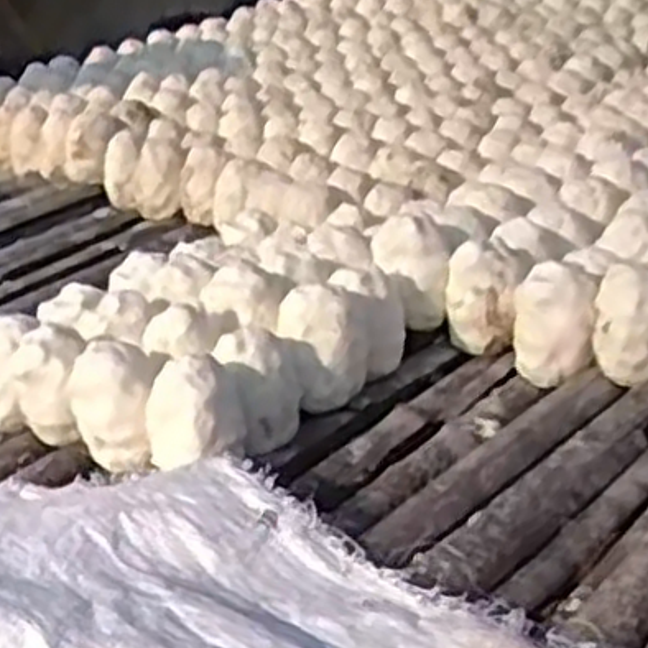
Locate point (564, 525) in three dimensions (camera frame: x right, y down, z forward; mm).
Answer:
(184, 153, 859)

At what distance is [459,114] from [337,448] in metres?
0.675

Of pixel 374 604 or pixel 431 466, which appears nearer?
pixel 374 604

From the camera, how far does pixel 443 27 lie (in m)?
1.878

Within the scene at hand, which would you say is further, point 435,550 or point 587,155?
point 587,155

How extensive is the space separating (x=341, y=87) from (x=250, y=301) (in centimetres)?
72.4

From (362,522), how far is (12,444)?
1.129 ft

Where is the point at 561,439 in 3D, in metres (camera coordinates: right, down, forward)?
(0.196, 0.096, 0.934)

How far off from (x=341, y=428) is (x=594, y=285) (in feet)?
0.861

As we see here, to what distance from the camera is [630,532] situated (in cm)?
85.8

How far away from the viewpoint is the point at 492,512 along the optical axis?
0.845 meters

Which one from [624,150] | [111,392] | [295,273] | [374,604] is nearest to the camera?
[374,604]

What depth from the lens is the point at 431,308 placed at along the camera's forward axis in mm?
1089

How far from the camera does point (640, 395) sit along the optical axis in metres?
0.993

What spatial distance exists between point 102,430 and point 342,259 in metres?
0.307

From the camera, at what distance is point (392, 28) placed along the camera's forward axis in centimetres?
188.9

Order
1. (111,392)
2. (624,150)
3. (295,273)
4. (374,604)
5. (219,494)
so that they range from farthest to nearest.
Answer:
1. (624,150)
2. (295,273)
3. (111,392)
4. (219,494)
5. (374,604)

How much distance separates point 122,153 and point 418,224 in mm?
563

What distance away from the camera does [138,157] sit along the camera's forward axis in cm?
150.9

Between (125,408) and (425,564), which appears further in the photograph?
(125,408)

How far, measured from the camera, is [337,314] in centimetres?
99.1

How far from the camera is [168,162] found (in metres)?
1.458

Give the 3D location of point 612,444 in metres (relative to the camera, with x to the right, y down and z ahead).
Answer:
(0.238, 0.100, 0.934)
